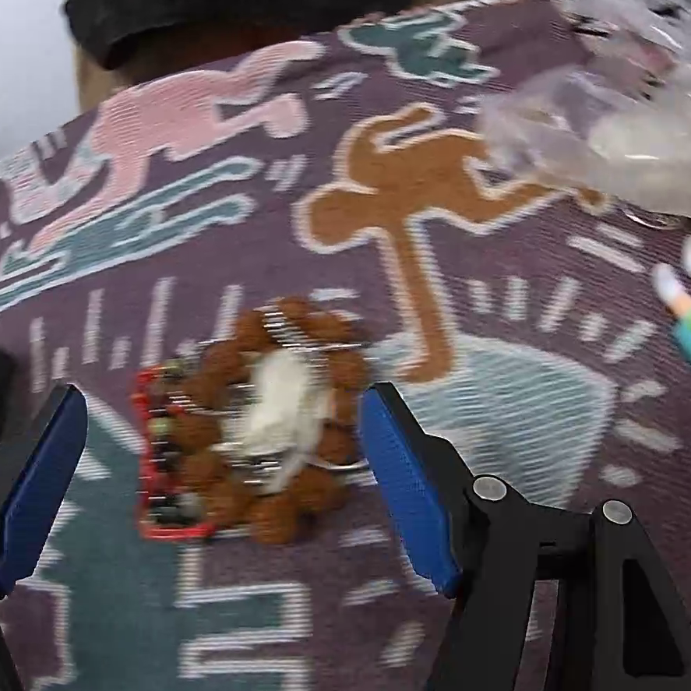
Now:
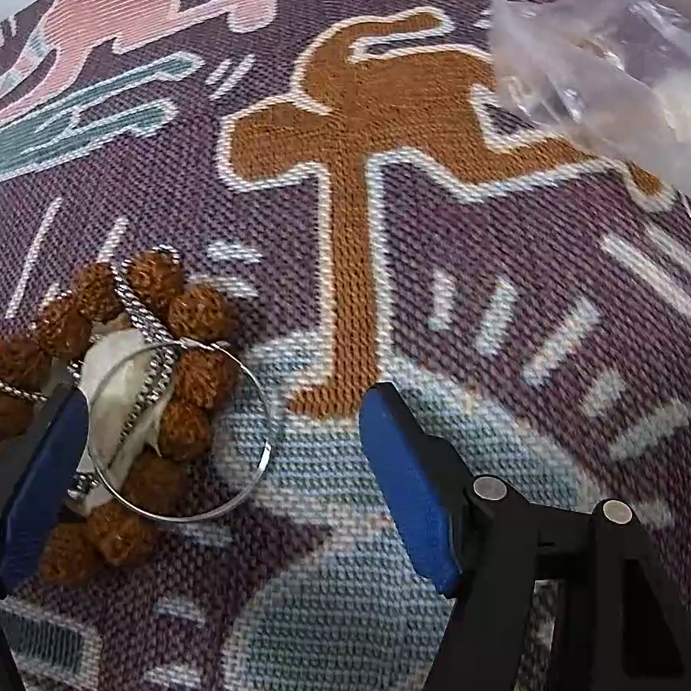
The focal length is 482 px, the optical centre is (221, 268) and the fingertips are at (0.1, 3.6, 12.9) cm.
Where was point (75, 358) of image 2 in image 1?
[235, 380]
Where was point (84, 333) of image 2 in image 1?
[239, 362]
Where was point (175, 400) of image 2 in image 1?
[338, 386]
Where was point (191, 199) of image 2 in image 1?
[288, 264]
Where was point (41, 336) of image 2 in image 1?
[202, 372]
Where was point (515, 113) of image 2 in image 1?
[498, 171]
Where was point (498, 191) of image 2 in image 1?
[498, 224]
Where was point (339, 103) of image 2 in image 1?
[377, 184]
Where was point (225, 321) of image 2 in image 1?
[352, 332]
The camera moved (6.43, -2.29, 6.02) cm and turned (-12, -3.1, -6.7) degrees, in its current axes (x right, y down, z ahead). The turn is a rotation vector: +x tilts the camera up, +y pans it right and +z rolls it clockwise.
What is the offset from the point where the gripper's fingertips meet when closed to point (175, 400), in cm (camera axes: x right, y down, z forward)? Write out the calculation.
Match in image 1: (338, 386)
Lens distortion: small
Without the rotation = (338, 386) rotated by (12, 3.1, 6.7) degrees = (353, 298)
Disparity in x = 353 − 175 = 178 px
Pixels from centre = 353 − 221 = 132 px
Depth = (focal length × move right − pixels from centre × move ahead) ÷ disparity = (482 × 6.43 − 132 × 6.02) ÷ 178 = (3099.26 − 794.64) ÷ 178 = 2304.62 ÷ 178 = 12.9 cm
Right of the camera ≈ -1.3 cm
Down from the camera ≈ 3.7 cm
Offset = (right, down, depth) − fingertips = (-1.3, 3.7, 12.9) − (0.1, 3.6, 12.9) = (-1.4, 0.1, 0.0) cm
Between the fingers? yes
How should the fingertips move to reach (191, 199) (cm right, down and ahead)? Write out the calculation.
Match in image 1: (288, 264)
Lens distortion: small
Without the rotation = (288, 264) rotated by (12, 3.1, 6.7) degrees = (323, 171)
Disparity in x = 323 − 191 = 132 px
Pixels from centre = 323 − 221 = 102 px
Depth = (focal length × move right − pixels from centre × move ahead) ÷ disparity = (482 × 6.43 − 102 × 6.02) ÷ 132 = (3099.26 − 614.04) ÷ 132 = 2485.22 ÷ 132 = 18.8 cm
Right of the camera = (x − centre x) × depth ÷ focal length = (191 − 221) × 18.8 ÷ 482 = -1.2 cm
Down from the camera = (y − centre y) × depth ÷ focal length = (199 − 268) × 18.8 ÷ 482 = -2.7 cm
Offset = (right, down, depth) − fingertips = (-1.2, -2.7, 18.8) − (0.1, 3.6, 12.9) = (-1.3, -6.3, 5.9) cm
Between the fingers? no
